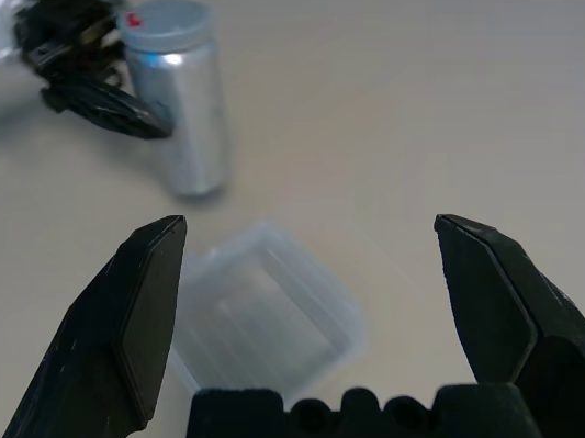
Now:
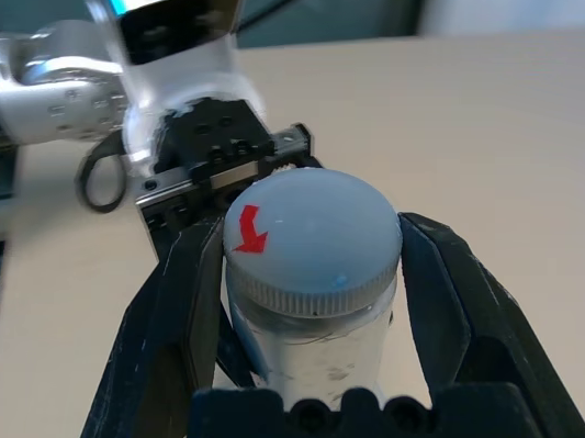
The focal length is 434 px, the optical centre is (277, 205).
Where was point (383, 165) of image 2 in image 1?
[262, 87]
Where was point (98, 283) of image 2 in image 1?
[13, 245]
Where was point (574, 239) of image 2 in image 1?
[429, 110]
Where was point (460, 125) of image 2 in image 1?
[325, 40]
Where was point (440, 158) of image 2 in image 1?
[311, 71]
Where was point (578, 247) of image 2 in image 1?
[433, 115]
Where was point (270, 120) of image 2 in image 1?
hidden
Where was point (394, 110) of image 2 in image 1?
[264, 39]
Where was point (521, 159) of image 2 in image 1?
[380, 57]
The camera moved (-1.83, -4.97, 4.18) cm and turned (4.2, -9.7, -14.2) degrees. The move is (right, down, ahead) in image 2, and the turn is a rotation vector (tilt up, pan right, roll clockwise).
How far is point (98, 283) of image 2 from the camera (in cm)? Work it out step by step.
In image 1: (13, 245)
Lens distortion: small
Without the rotation = (13, 245) rotated by (-4.2, 9.7, 14.2) degrees = (98, 220)
Shift in y = 220 - 283 = -63 px
Pixels from centre = 220 - 205 = 15 px
Depth = (focal length × move down - pixels from centre × move ahead) / shift = (434 × (-4.97) - 15 × 4.18) / (-63) = (-2156.98 - 62.7) / (-63) = -2219.68 / (-63) = 35.2 cm
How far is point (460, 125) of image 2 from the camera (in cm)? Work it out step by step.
In image 1: (325, 40)
Lens distortion: small
Without the rotation = (325, 40) rotated by (-4.2, 9.7, 14.2) degrees = (435, 95)
Shift in y = 95 - 125 = -30 px
Pixels from centre = 95 - 205 = -110 px
Depth = (focal length × move down - pixels from centre × move ahead) / shift = (434 × (-4.97) - (-110) × 4.18) / (-30) = (-2156.98 - (-459.8)) / (-30) = -1697.18 / (-30) = 56.6 cm
